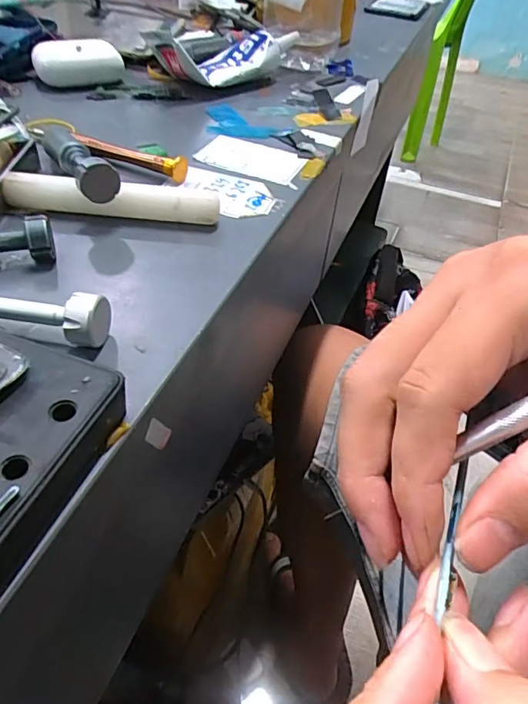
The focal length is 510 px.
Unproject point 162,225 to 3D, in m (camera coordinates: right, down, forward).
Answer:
(-0.048, -0.060, 0.243)

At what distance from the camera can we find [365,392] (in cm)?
16.7

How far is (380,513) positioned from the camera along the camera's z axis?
161 millimetres

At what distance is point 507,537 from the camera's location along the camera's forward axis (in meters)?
0.145

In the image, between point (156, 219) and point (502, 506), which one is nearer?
point (502, 506)

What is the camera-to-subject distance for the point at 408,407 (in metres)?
0.156

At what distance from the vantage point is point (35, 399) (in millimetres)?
145

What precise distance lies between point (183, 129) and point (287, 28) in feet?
0.700

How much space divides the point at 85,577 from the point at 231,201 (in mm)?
409

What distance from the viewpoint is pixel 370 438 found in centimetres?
16.7

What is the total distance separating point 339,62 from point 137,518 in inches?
18.49

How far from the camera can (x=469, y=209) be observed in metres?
1.822

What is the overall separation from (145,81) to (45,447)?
1.105 ft

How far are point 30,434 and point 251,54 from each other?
13.96 inches

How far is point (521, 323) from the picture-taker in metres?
0.149

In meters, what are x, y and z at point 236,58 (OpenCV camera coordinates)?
(-0.021, -0.222, 0.387)

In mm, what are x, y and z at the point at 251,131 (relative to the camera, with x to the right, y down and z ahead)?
(-8, -142, 328)

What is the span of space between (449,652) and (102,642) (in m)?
0.464

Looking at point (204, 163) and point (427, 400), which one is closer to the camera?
point (427, 400)

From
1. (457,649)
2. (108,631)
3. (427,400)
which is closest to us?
(457,649)

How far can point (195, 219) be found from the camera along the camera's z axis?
0.241 metres

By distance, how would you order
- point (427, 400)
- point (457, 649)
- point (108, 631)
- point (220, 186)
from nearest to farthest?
point (457, 649), point (427, 400), point (220, 186), point (108, 631)

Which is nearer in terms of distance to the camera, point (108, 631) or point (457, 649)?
point (457, 649)
